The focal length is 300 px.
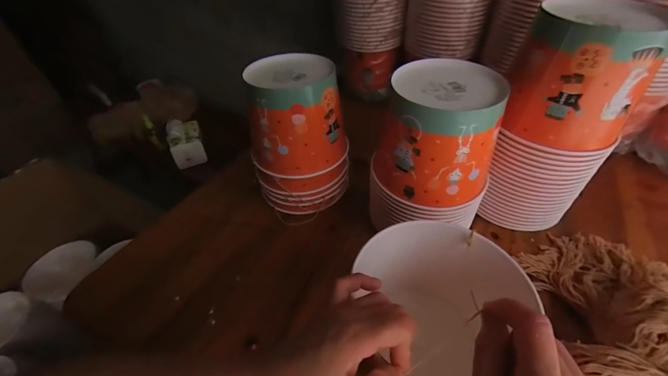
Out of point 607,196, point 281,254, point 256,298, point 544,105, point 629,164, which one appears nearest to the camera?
point 544,105

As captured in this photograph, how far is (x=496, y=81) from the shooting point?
1.151 ft

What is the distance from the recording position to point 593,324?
0.354 meters

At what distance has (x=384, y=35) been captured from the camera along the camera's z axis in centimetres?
65.1

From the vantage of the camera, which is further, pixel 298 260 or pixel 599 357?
pixel 298 260

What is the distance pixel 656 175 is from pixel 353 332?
69.6cm

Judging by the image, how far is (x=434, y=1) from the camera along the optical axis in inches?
22.13

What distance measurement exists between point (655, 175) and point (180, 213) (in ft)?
2.840

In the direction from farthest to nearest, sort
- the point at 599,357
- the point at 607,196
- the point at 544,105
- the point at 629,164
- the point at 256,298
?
1. the point at 629,164
2. the point at 607,196
3. the point at 256,298
4. the point at 544,105
5. the point at 599,357

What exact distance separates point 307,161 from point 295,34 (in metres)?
0.827

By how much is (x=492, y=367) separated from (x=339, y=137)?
0.343m

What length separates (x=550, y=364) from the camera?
173 mm

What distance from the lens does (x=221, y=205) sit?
1.658ft

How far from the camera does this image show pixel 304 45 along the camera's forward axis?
1101 millimetres

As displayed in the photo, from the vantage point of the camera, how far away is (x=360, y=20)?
63.5 centimetres

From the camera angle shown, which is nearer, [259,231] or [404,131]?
[404,131]

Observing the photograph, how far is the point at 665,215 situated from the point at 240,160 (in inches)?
29.02

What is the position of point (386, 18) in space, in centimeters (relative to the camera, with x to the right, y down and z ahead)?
(11.2, -35.8, 62.7)

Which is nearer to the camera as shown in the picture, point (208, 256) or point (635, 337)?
point (635, 337)

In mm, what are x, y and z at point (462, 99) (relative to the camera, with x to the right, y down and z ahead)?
(145, -100, 336)

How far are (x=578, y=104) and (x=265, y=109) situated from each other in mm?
375

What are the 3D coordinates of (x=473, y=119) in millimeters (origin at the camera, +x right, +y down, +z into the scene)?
(147, -72, 313)

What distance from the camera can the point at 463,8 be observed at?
550 millimetres
